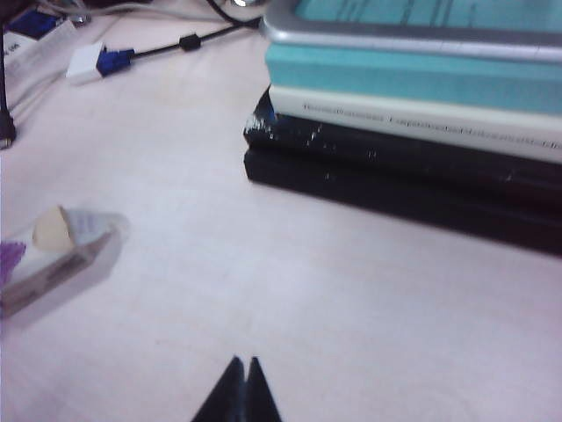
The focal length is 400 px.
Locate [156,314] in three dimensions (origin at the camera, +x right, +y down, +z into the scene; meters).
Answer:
(-0.093, 0.075, 0.287)

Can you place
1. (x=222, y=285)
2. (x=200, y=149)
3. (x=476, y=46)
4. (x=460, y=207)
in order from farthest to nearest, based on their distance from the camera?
1. (x=200, y=149)
2. (x=222, y=285)
3. (x=460, y=207)
4. (x=476, y=46)

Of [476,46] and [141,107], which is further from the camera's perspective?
[141,107]

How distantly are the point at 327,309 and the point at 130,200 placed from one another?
0.677 ft

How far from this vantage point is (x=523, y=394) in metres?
0.214

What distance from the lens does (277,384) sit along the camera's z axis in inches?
9.55

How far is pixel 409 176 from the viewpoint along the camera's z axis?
271 millimetres

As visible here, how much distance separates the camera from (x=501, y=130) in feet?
0.785

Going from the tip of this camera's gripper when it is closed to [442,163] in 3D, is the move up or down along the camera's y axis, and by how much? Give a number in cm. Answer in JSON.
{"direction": "up", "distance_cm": 6.7}

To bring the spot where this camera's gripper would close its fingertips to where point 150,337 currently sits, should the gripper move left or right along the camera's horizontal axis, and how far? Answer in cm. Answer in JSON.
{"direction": "left", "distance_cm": 8.5}

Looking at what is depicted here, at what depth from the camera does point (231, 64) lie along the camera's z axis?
1.503 ft

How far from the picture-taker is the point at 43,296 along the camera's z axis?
0.315 meters

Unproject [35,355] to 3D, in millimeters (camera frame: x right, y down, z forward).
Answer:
(-179, 104, 286)

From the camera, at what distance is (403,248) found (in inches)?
11.00

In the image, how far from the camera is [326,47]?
10.51 inches

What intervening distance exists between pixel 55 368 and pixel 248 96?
293 millimetres

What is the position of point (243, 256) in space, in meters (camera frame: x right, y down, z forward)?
(-0.032, 0.035, 0.302)

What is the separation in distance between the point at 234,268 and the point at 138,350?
84mm

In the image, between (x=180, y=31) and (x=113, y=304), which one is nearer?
(x=113, y=304)

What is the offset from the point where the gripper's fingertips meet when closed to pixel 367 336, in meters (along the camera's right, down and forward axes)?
(0.060, 0.042, 0.153)

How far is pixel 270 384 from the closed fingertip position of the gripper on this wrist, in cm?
16.3

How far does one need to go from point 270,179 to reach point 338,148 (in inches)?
2.66

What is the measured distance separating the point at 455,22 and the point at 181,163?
0.250 m

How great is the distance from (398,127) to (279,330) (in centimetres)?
15.7

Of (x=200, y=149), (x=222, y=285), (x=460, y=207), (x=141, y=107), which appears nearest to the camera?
(x=460, y=207)

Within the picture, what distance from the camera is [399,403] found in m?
0.224

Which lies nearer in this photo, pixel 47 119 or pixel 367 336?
pixel 367 336
